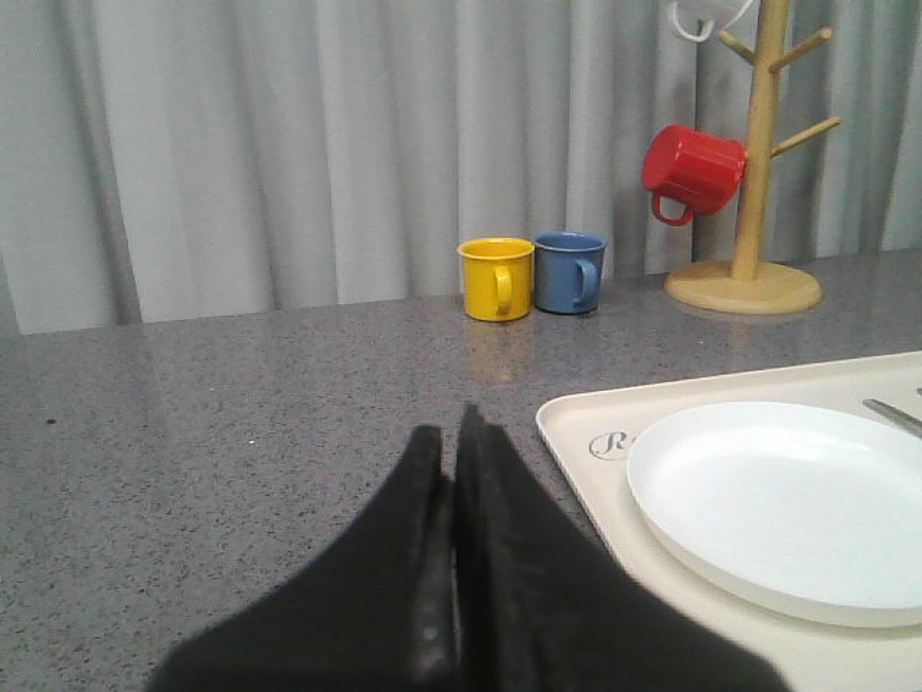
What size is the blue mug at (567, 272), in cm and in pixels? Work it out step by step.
Actual size ~ 6.7 cm
Edge pixels: (535, 272), (601, 272)
Size in pixels = 601 - 535 = 66 px
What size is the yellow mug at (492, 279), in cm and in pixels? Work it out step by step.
Actual size ~ 6.6 cm
Edge pixels: (464, 279), (532, 279)
Size in pixels = 532 - 464 = 68 px
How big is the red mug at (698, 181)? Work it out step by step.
Actual size ~ 8.9 cm
Edge pixels: (644, 165), (733, 191)
Size in pixels = sqrt((733 - 644)**2 + (191 - 165)**2) = 93 px
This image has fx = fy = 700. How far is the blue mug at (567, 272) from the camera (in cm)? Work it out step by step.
Depth = focal length * actual size / size in pixels = 700 * 6.7 / 66 = 71.1 cm
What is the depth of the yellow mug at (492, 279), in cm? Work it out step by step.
Depth = focal length * actual size / size in pixels = 700 * 6.6 / 68 = 67.9 cm
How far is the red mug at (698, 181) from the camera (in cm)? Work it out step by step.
Depth = focal length * actual size / size in pixels = 700 * 8.9 / 93 = 67.0 cm
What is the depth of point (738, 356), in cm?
59.3
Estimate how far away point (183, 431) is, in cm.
51.0
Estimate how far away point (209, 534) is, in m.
0.396
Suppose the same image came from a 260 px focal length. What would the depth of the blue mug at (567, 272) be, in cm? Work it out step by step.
Depth = focal length * actual size / size in pixels = 260 * 6.7 / 66 = 26.4 cm
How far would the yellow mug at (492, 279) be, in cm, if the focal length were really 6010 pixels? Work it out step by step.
Depth = focal length * actual size / size in pixels = 6010 * 6.6 / 68 = 583.3 cm
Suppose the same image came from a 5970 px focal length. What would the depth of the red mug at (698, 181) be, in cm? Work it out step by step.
Depth = focal length * actual size / size in pixels = 5970 * 8.9 / 93 = 571.3 cm
